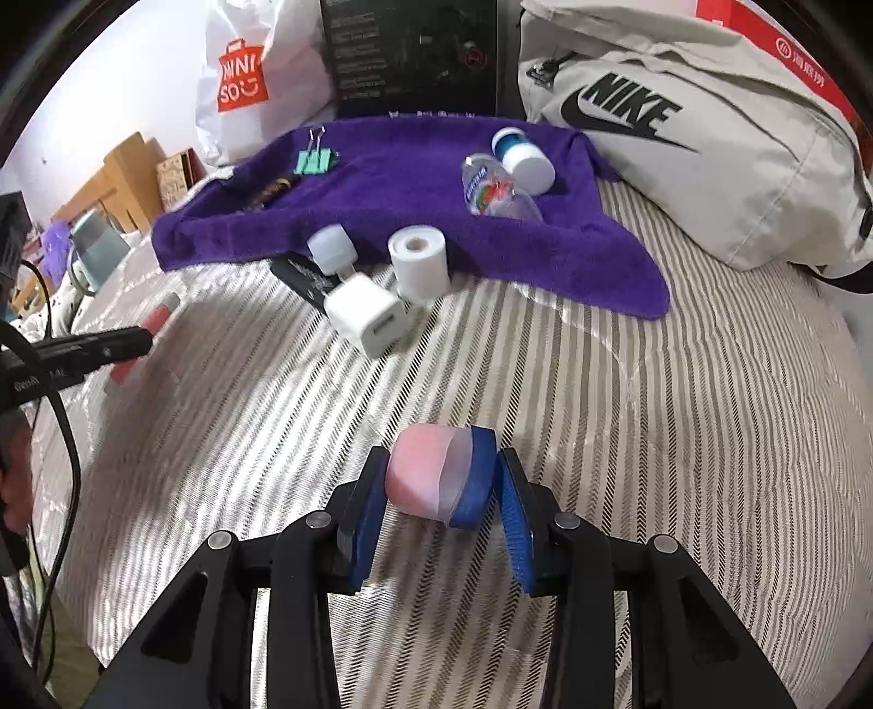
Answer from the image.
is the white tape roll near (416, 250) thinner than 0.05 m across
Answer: Yes
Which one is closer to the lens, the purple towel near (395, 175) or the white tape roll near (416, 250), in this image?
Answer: white tape roll
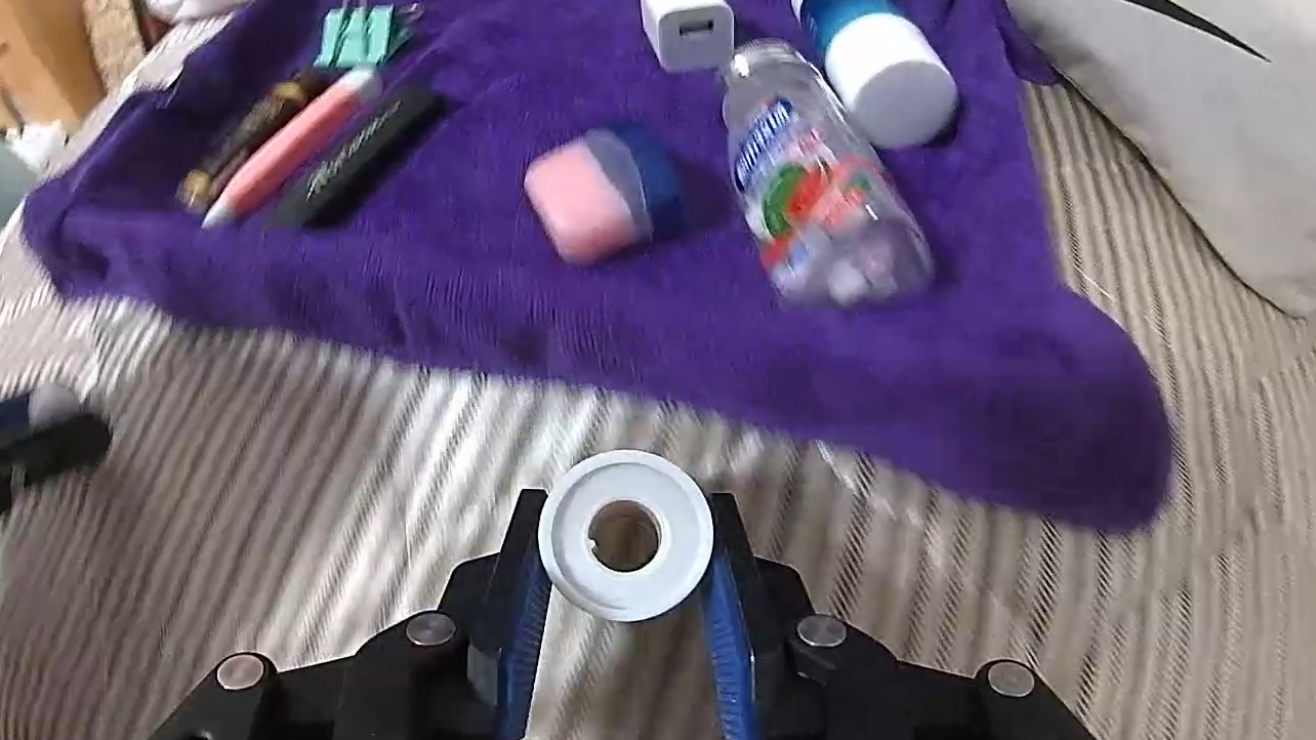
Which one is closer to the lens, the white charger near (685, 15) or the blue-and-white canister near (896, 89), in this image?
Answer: blue-and-white canister
